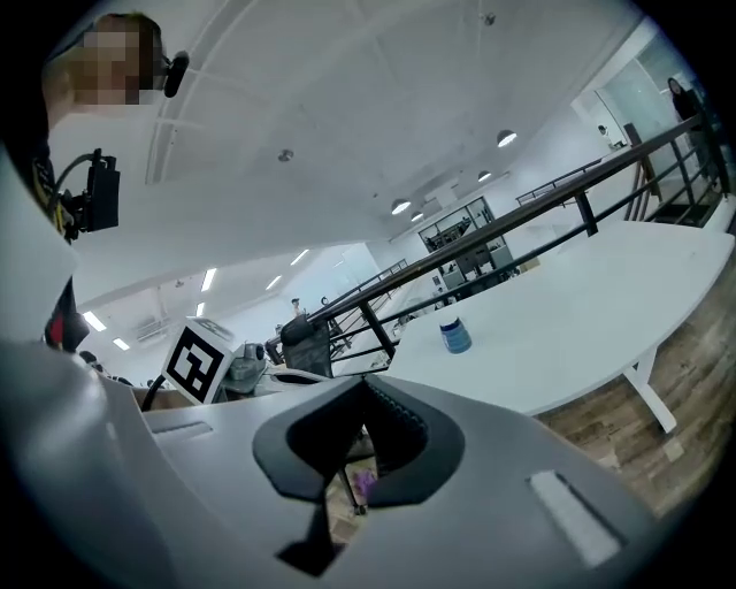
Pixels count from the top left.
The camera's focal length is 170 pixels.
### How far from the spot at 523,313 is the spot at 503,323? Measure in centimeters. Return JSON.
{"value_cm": 7}

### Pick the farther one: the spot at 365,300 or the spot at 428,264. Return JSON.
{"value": "spot at 365,300"}

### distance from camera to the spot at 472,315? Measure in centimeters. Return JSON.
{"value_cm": 59}

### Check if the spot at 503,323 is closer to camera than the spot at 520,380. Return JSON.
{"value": false}

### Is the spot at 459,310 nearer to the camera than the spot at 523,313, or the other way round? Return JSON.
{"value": "spot at 523,313"}

